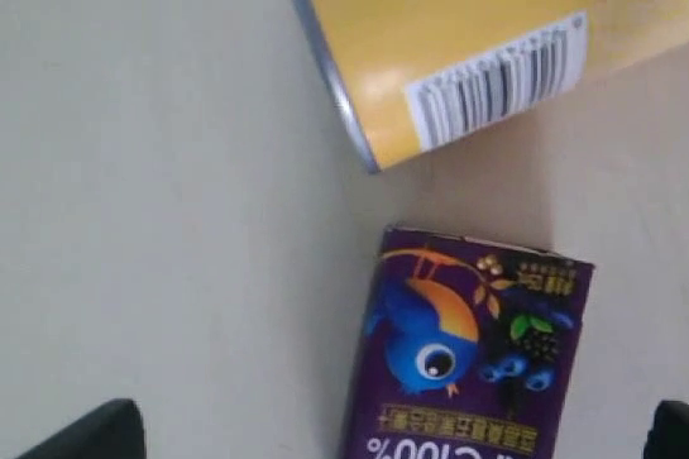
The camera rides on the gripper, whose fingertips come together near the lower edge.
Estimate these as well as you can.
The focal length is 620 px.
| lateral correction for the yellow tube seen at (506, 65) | right |
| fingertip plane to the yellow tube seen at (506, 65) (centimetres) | 2.3 |
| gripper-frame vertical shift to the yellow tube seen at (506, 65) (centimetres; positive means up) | 6.8 |
